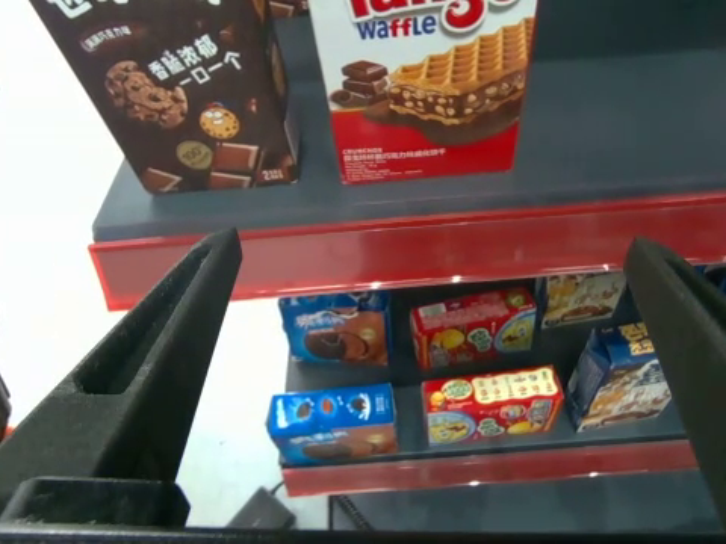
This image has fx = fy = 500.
Operator: Say whether point 569,100 is located less than 5 inches from the camera that shot this. (yes/no)
Robot: No.
Operator: Where along the depth axis is point 623,203, counting from the camera? Write numbers in words.
Robot: Ten inches.
Operator: dist point 498,442 to point 554,124? Write numbers in words.
Robot: Fifteen inches.
Operator: From the viewpoint of this shot, is point 153,398 under 6.3 inches away? (yes/no)
Robot: Yes.
Operator: Is point 164,174 further back in the scene than point 498,442? (yes/no)
Robot: No.
Operator: Looking at this photo, would you say point 554,124 is nearer to the camera than point 530,401? (yes/no)
Robot: Yes.
Operator: What is the true 3D distance from point 153,398 to point 569,100? Write numbers in words.
Robot: Twelve inches.
